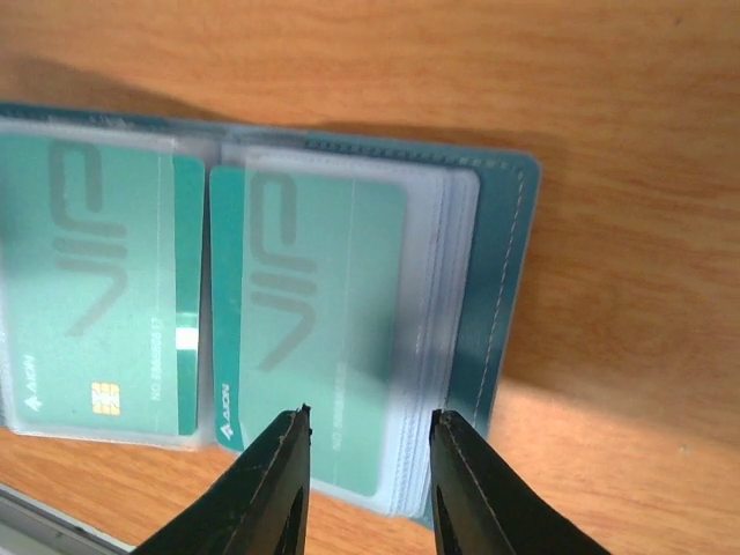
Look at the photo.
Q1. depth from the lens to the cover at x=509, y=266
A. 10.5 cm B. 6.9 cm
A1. A.

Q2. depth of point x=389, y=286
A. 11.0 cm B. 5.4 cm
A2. A.

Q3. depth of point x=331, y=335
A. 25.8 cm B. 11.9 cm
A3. B.

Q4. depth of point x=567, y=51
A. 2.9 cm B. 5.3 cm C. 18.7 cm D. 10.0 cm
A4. D.

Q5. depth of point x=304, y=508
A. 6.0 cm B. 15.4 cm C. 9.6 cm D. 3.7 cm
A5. C.

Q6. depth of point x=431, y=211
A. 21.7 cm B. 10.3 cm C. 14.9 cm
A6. B.

